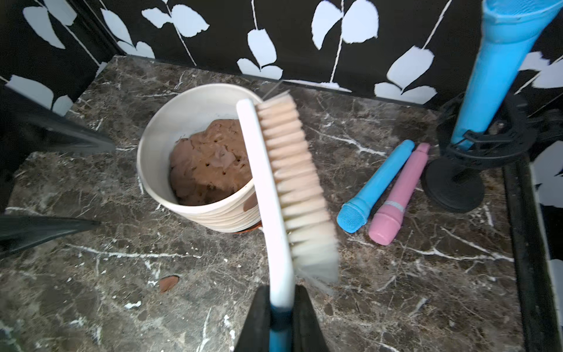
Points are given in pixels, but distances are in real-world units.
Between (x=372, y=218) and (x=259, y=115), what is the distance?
36.5 cm

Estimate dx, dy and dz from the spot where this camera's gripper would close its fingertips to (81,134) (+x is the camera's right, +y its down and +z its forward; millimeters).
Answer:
(-186, -92, 90)

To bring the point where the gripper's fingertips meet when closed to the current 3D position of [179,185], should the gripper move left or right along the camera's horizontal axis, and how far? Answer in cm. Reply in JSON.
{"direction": "left", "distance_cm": 16.6}

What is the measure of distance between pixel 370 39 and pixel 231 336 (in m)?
0.610

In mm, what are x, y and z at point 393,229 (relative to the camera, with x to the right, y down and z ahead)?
(199, 79, 342)

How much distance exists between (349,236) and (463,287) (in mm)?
198

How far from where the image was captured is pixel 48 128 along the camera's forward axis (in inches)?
6.83

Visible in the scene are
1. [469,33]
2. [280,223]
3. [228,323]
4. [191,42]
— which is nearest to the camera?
[280,223]

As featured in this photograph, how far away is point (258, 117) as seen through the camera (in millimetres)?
99

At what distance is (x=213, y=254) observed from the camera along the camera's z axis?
1.276ft

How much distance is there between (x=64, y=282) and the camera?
390mm

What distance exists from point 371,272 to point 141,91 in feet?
2.416

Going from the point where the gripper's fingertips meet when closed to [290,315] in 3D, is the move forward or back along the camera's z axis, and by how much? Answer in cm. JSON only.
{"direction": "back", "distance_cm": 1.9}

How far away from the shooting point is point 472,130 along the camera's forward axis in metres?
0.254

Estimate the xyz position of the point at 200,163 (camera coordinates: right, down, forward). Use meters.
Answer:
(-0.134, -0.028, 0.337)

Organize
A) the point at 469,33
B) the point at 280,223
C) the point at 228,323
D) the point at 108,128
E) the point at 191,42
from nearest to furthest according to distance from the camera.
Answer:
the point at 280,223 → the point at 228,323 → the point at 469,33 → the point at 108,128 → the point at 191,42

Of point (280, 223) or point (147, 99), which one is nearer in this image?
point (280, 223)

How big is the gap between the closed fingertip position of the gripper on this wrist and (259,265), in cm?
29.9

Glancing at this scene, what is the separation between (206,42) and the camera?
559 mm

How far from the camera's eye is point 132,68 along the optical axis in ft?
2.055

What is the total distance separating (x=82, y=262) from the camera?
0.401 m

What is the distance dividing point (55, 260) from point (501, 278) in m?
0.850

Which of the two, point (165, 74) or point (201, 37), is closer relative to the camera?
point (201, 37)

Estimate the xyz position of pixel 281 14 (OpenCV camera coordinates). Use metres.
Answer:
(0.005, -0.348, 0.441)

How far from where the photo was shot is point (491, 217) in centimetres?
37.6

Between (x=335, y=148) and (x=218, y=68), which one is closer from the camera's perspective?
(x=335, y=148)

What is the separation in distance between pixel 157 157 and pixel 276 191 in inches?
11.93
